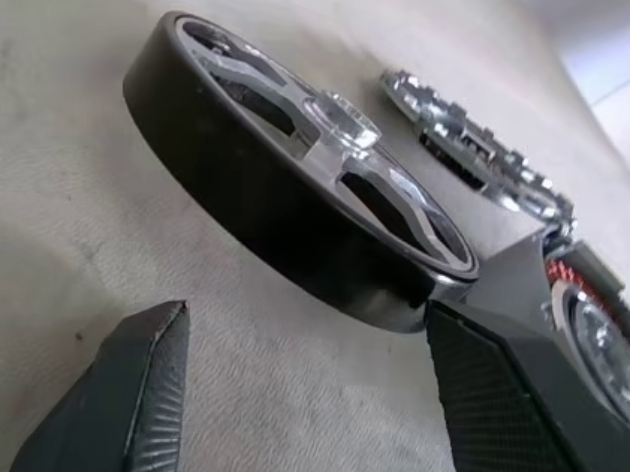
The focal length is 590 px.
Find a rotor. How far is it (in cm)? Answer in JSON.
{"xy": [295, 189], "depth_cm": 9.5}
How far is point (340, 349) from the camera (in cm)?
13.5
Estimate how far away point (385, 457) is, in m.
0.128
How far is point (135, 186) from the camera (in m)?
0.120
